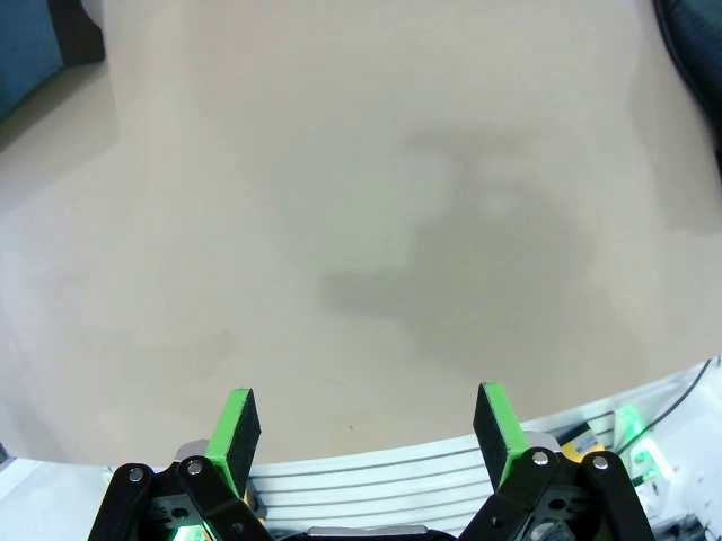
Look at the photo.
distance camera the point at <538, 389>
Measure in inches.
approximately 12.2 in
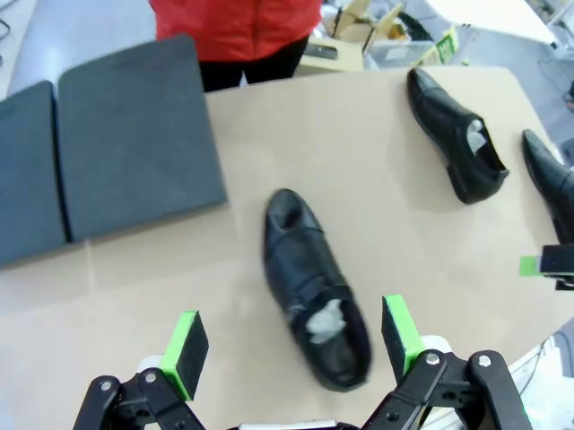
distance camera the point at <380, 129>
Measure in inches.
approximately 20.5 in
